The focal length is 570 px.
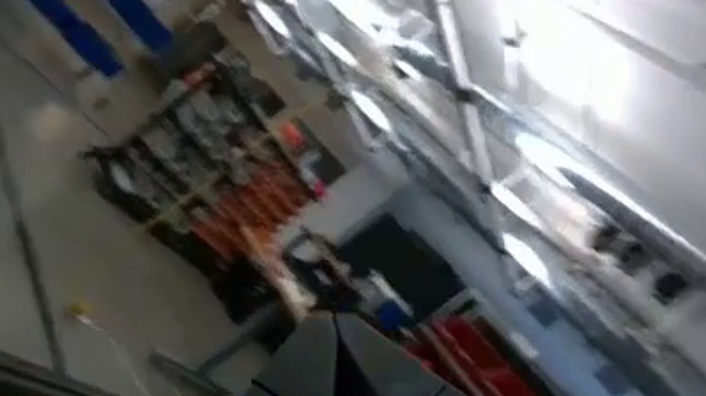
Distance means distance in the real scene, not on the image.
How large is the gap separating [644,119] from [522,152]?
3.895 ft

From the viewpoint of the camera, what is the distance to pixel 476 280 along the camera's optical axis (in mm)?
5546

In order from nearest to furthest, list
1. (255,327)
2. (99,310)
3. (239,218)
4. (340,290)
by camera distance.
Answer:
(99,310) → (255,327) → (340,290) → (239,218)

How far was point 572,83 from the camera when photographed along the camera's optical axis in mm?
3977

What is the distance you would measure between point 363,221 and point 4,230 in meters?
3.411

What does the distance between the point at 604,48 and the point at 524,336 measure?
271.5 centimetres

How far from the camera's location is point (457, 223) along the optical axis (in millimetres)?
5618

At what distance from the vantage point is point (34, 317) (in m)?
2.418

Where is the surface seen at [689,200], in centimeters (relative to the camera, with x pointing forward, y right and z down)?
(389.7, 211.4, 2.9)

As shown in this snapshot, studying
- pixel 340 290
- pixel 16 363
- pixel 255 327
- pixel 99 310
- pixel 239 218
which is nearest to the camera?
pixel 16 363

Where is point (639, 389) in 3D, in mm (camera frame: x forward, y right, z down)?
(4892, 2349, 1593)

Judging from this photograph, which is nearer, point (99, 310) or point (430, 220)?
point (99, 310)

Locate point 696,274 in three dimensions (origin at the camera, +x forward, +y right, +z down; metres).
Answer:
(4.149, 2.321, 0.536)

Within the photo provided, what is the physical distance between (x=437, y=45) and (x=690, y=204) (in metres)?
2.058

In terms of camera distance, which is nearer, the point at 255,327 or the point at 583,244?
the point at 255,327

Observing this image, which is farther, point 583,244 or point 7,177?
point 583,244

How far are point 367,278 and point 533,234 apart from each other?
1.542 metres

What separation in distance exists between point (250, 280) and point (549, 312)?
108.61 inches

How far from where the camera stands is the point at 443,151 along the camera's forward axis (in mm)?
5548

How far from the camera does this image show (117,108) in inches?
200.17

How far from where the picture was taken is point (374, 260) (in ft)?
18.260

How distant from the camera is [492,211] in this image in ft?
17.720

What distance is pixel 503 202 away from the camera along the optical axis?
506.4 cm
